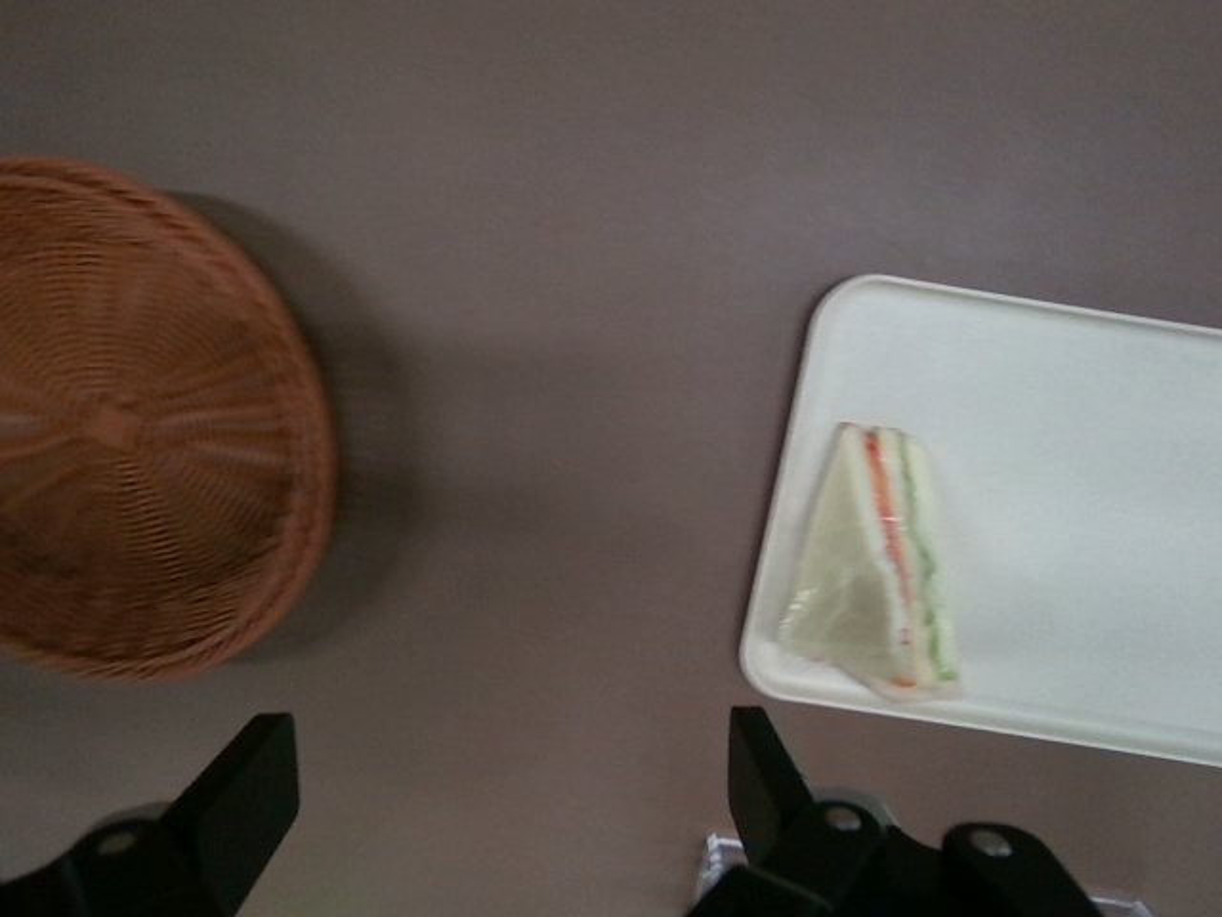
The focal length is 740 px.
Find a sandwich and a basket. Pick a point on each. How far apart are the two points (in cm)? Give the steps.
Sandwich: pixel (883, 564), depth ≈ 44.7 cm
Basket: pixel (134, 421), depth ≈ 44.5 cm
Difference in the image plane ≈ 46.1 cm
Depth difference = 44.7 − 44.5 = 0.2 cm
Total distance = √(difference in the image plane² + depth difference²) = √(46.1² + 0.2²) = 46.1 cm
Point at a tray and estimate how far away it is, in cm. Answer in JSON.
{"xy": [1087, 440], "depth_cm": 42.6}
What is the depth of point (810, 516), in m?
0.44
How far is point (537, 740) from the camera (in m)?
0.49
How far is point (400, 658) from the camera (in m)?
0.48
